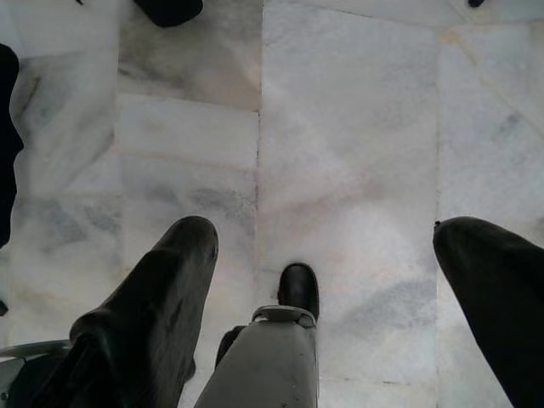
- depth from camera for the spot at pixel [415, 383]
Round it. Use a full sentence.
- In this image, the depth of the spot at pixel [415, 383] is roughly 60cm.
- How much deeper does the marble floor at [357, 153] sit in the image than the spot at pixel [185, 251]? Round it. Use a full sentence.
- The camera's distance to the marble floor at [357, 153] is greater than its distance to the spot at pixel [185, 251] by 55cm.
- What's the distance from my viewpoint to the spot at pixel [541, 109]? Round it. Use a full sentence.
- From the viewpoint of this photo, the spot at pixel [541, 109] is 59cm away.
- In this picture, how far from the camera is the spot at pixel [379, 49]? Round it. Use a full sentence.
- Relative to the camera, the spot at pixel [379, 49] sits at a depth of 63cm.
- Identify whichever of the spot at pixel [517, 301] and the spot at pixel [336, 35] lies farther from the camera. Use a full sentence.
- For the spot at pixel [517, 301] versus the spot at pixel [336, 35], the deeper object is the spot at pixel [336, 35].
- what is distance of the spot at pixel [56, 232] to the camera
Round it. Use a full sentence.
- From the look of it, the spot at pixel [56, 232] is 73cm from the camera.
